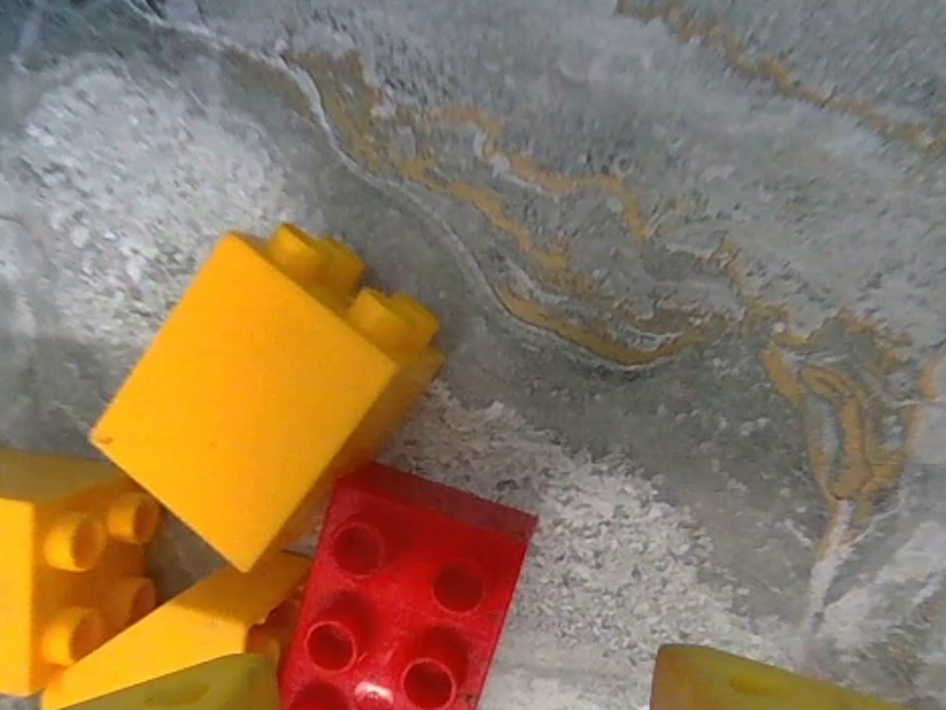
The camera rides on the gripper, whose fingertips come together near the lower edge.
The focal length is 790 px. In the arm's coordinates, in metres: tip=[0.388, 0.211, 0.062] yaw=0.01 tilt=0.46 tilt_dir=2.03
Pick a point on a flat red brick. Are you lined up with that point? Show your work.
Flat red brick: pixel (396, 656)
Spot straight below the gripper: (502, 618)
Gap right in the picture ≈ -0.016 m
Gap up in the picture ≈ -0.006 m
Picture right, in the arm's axes = (cos(yaw), sin(yaw)) = (cos(0.01), sin(0.01)) = (1.000, 0.010)
Picture up, in the arm's axes = (-sin(yaw), cos(yaw)) = (-0.010, 1.000)
Move = gap right · picture right + gap up · picture up = -0.016 · (1.000, 0.010) + (-0.006) · (-0.010, 1.000) = (-0.016, -0.006) m
Target = tip + move = (0.388, 0.211) + (-0.016, -0.006) = (0.372, 0.205) m
Distance to move = √((-0.016)² + (-0.006)²) = 0.017 m
Lined up (within 0.02 m)? 0.017 < 0.02, so yes
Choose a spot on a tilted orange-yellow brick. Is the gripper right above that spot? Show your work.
Tilted orange-yellow brick: pixel (265, 400)
Spot straight below the gripper: (502, 618)
Gap right in the picture ≈ -0.031 m
Gap up in the picture ≈ 0.034 m
Picture right, in the arm's axes = (cos(yaw), sin(yaw)) = (cos(0.01), sin(0.01)) = (1.000, 0.010)
Picture up, in the arm's axes = (-sin(yaw), cos(yaw)) = (-0.010, 1.000)
Move = gap right · picture right + gap up · picture up = -0.031 · (1.000, 0.010) + 0.034 · (-0.010, 1.000) = (-0.031, 0.034) m
Target = tip + move = (0.388, 0.211) + (-0.031, 0.034) = (0.357, 0.245) m
Distance to move = √((-0.031)² + 0.034²) = 0.046 m
Lined up (within 0.02 m)? 0.046 ≥ 0.02, so no
